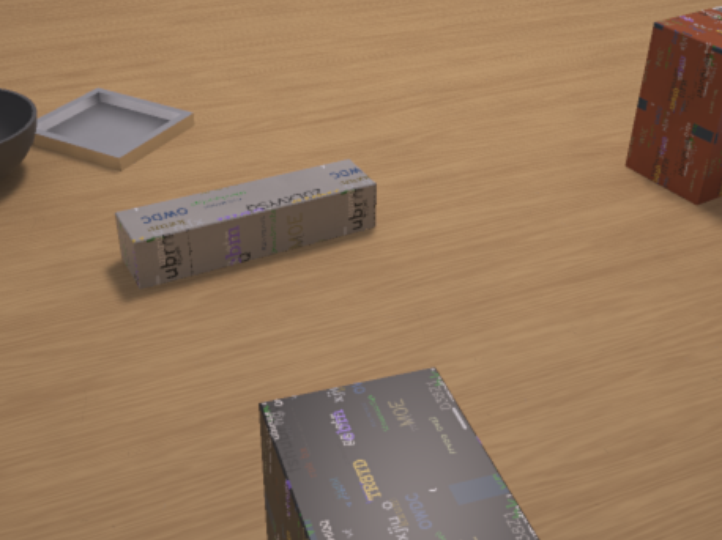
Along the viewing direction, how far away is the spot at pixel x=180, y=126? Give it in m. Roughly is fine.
0.83 metres
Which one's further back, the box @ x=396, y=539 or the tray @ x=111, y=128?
the tray
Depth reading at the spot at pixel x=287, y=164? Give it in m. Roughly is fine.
0.79 metres
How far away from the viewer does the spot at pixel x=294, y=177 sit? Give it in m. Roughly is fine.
0.69 metres
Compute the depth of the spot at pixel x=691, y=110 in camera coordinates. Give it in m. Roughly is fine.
0.72 metres
